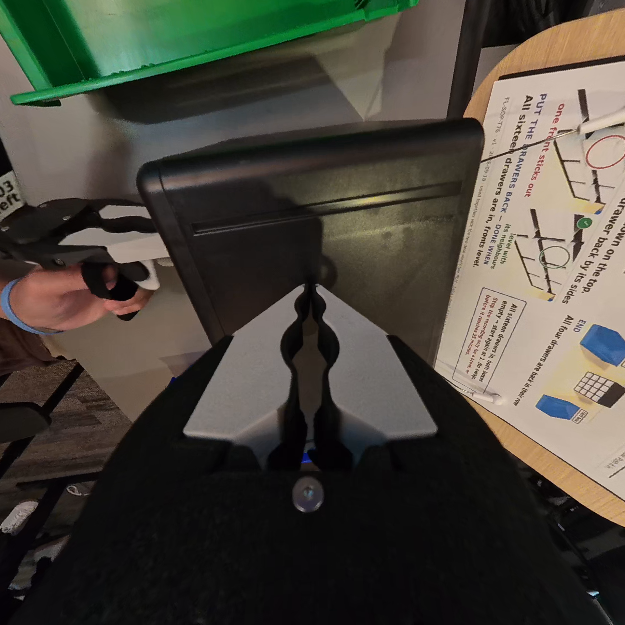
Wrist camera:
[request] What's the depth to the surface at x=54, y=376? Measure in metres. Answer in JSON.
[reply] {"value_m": 1.282}
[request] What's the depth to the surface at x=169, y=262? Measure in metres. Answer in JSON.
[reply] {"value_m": 0.278}
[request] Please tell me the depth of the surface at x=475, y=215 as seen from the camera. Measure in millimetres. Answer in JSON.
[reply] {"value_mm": 212}
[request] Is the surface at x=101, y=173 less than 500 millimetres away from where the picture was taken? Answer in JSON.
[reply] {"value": true}
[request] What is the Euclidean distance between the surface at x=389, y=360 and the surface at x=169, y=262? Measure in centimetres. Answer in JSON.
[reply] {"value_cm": 27.0}
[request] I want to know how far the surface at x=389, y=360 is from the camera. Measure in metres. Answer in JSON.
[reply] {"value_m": 0.085}
